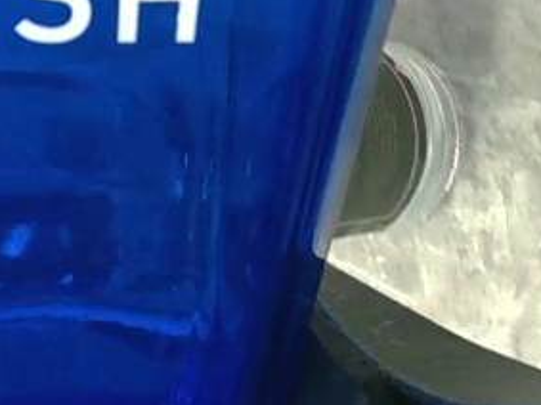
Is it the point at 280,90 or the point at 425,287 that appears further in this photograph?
the point at 425,287

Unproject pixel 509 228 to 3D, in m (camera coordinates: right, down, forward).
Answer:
(0.096, 0.009, 0.378)

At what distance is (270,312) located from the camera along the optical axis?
0.098m

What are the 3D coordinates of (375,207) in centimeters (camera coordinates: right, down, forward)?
(3.9, 0.1, 34.8)

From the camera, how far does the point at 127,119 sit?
3.09 inches

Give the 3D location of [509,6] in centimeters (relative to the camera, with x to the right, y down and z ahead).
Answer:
(9.8, -8.3, 36.9)

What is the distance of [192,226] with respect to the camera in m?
0.088

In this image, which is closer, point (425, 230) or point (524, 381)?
point (524, 381)

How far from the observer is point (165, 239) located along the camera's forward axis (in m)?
0.088

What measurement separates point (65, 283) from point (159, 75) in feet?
0.088

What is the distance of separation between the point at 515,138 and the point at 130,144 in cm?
31.4

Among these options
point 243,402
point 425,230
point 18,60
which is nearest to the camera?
point 243,402

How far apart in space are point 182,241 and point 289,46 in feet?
0.079

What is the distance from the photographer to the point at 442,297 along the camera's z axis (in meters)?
0.398

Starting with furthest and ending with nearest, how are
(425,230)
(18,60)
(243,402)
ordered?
(425,230) > (18,60) > (243,402)

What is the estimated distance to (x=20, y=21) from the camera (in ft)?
0.230

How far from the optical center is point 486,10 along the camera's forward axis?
375mm

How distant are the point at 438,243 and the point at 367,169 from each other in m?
0.082

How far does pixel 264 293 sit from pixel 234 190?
0.049 ft

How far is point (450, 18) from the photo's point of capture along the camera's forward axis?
15.18 inches

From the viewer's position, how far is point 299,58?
0.079m
